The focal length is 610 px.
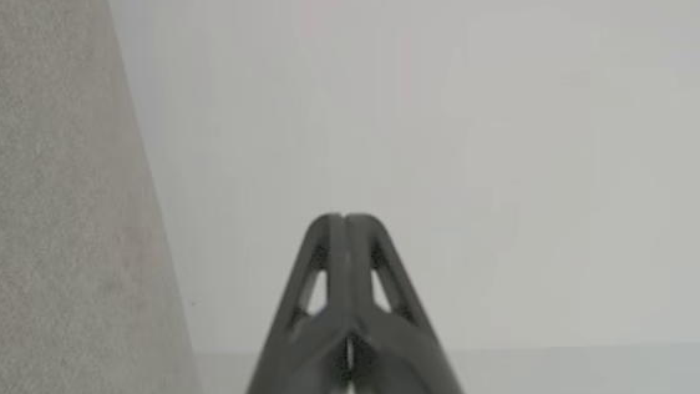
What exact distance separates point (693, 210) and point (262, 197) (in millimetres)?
468

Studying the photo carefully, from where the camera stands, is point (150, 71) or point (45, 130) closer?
point (45, 130)

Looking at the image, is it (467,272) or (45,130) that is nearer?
(45,130)

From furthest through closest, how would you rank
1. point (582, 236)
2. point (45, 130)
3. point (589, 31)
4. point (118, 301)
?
point (582, 236), point (589, 31), point (118, 301), point (45, 130)

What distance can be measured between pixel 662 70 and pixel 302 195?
0.384m

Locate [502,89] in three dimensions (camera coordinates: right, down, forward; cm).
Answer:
(14.6, -10.4, 58.0)

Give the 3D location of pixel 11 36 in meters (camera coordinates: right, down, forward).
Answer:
(-0.142, -0.067, 0.250)

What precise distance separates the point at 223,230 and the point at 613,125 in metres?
0.438

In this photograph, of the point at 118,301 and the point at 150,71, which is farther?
the point at 150,71

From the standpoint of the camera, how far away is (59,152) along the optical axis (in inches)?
11.47

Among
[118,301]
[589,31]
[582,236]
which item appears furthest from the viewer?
[582,236]

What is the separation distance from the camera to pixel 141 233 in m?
0.418

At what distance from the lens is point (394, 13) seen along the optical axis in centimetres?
53.9

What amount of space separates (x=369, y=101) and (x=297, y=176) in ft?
0.419

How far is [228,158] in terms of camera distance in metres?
0.659

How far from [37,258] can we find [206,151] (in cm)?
39.1

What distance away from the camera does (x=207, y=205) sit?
2.321 ft

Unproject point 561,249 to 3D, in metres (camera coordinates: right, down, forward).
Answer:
(0.239, 0.059, 0.702)

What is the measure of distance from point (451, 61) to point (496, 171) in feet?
0.451

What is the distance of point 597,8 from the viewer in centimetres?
52.5

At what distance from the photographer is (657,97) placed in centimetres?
57.5

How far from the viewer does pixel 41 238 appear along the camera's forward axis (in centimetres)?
27.5

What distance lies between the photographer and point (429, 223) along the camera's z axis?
689 millimetres
